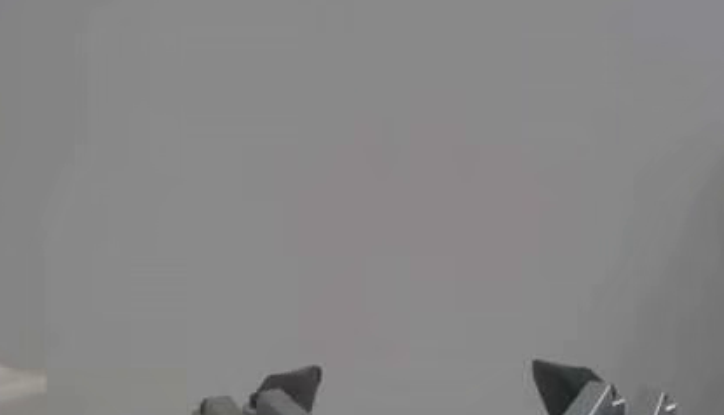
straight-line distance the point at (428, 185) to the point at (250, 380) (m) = 0.248
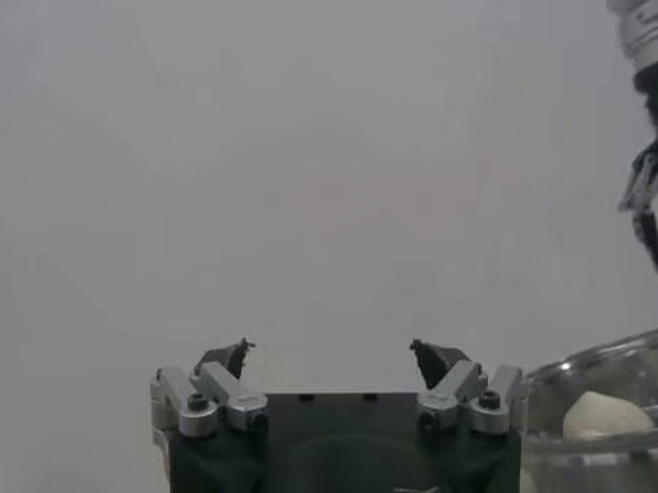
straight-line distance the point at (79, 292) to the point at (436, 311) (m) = 0.488
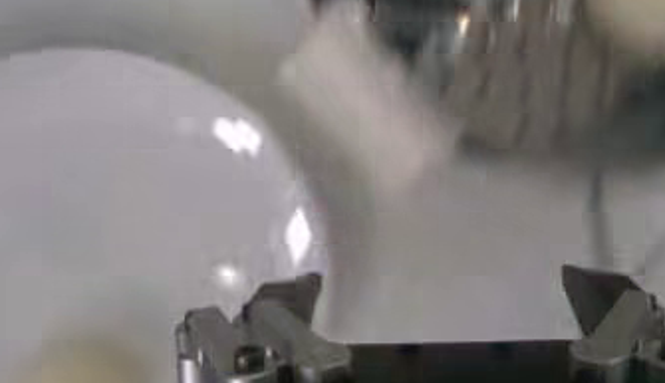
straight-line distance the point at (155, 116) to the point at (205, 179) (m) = 0.054
